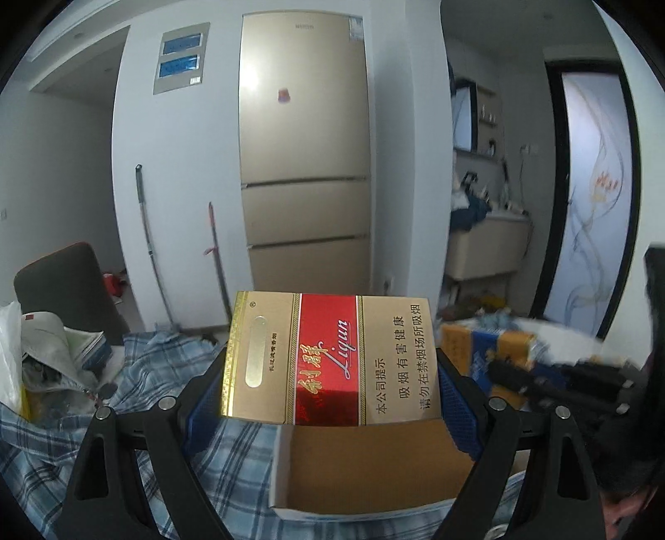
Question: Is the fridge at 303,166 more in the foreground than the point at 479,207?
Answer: Yes

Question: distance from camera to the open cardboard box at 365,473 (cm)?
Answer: 19 centimetres

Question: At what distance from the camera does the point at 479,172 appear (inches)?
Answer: 63 inches

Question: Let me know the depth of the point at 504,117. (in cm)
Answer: 147 centimetres

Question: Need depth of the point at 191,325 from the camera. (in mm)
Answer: 1557 millimetres

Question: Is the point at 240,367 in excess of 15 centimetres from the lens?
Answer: No

